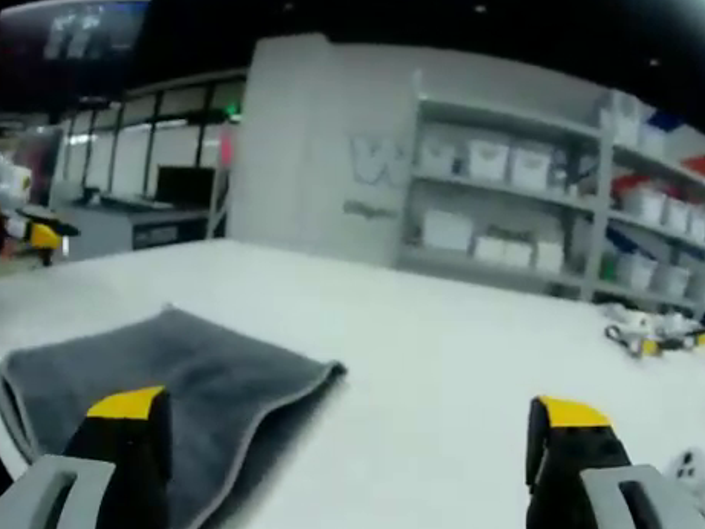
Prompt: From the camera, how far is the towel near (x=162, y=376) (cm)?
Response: about 31.3 centimeters

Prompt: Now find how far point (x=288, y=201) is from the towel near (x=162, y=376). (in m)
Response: about 2.745 meters

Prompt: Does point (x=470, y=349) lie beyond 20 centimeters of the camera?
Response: yes

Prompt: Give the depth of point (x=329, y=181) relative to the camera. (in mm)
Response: about 2928 millimeters

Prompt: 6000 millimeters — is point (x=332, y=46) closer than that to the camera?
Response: yes

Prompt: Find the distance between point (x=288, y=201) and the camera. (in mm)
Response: about 2934 millimeters

